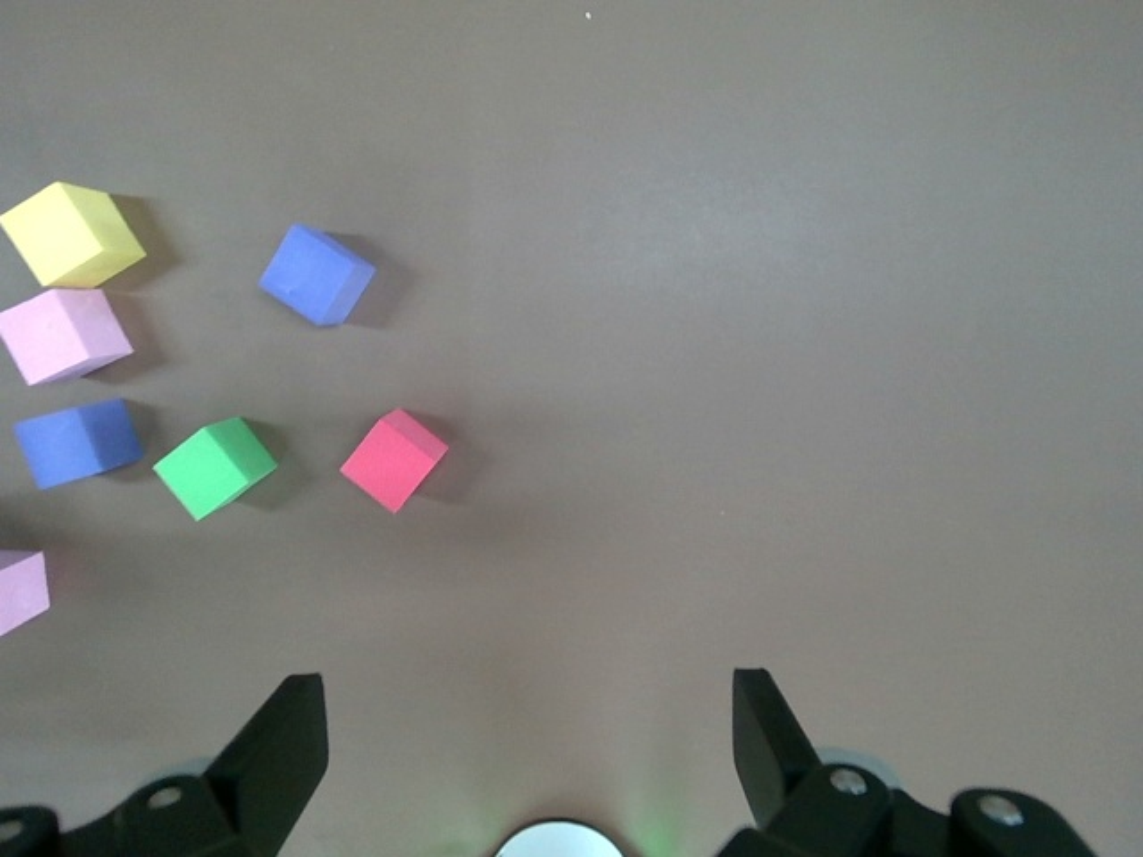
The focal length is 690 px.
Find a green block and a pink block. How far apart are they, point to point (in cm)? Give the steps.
Green block: pixel (211, 468), depth: about 59.1 cm
Pink block: pixel (399, 454), depth: about 58.7 cm
Difference in the image plane: about 16.4 cm
Depth difference = 59.1 - 58.7 = 0.4 cm
Total distance = sqrt(difference in the image plane^2 + depth difference^2) = sqrt(16.4^2 + 0.4^2) = 16.4 cm
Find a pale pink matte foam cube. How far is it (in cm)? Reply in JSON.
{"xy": [22, 566], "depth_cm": 63.8}
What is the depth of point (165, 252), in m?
0.619
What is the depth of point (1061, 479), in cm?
64.2
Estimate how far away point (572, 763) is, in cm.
70.3
